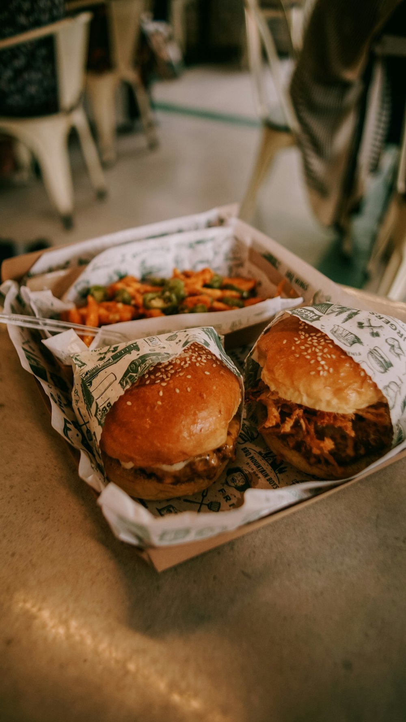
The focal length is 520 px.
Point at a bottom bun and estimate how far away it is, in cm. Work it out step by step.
Pixel: (154, 482)
Edges: (107, 477), (208, 486)
Span in pixels = √((208 − 107)² + (486 − 477)²) = 101 px
Real span ≈ 7.1 cm
Distance = focal length × real span ÷ span in pixels = 520 × 7.1 ÷ 101 = 36.6 cm
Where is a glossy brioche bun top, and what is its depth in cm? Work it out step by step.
Pixel: (173, 411)
Edges: (107, 453), (233, 374)
Span in pixels = √((233 − 107)² + (453 − 374)²) = 149 px
Real span ≈ 10.5 cm
Distance = focal length × real span ÷ span in pixels = 520 × 10.5 ÷ 149 = 36.6 cm
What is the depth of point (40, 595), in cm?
31.4
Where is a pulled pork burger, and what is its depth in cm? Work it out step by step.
Pixel: (318, 404)
Edges: (270, 328), (362, 469)
Span in pixels = √((362 − 270)² + (469 − 328)²) = 168 px
Real span ≈ 12.1 cm
Distance = focal length × real span ÷ span in pixels = 520 × 12.1 ÷ 168 = 37.5 cm
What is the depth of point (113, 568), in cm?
32.8
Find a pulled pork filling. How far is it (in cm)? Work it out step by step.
Pixel: (325, 428)
Edges: (248, 399), (389, 441)
Span in pixels = √((389 − 248)² + (441 − 399)²) = 147 px
Real span ≈ 10.6 cm
Distance = focal length × real span ÷ span in pixels = 520 × 10.6 ÷ 147 = 37.5 cm
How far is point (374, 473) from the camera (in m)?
0.386
